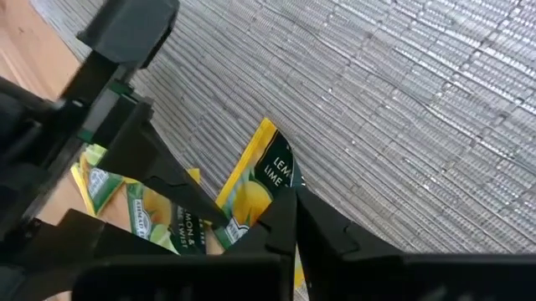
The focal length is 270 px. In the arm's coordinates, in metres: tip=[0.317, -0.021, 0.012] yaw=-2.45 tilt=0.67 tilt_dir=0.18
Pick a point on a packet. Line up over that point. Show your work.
Packet: pixel (266, 188)
Where the gripper would land: (319, 189)
Gap right in the picture ≈ -0.028 m
Gap up in the picture ≈ -0.003 m
Picture right, in the arm's axes = (cos(yaw), sin(yaw)) = (cos(-2.45), sin(-2.45)) = (-0.770, -0.638)
Picture up, in the arm's axes = (-sin(yaw), cos(yaw)) = (0.638, -0.770)
Move = gap right * picture right + gap up * picture up = -0.028 * (-0.770, -0.638) + (-0.003) * (0.638, -0.770) = (0.020, 0.020) m
Target = tip + move = (0.317, -0.021) + (0.020, 0.020) = (0.337, -0.001) m
Length of the move = sqrt(0.020^2 + 0.020^2) = 0.028 m
Lined up before the move (within 0.02 m)? 0.028 >= 0.02, so no
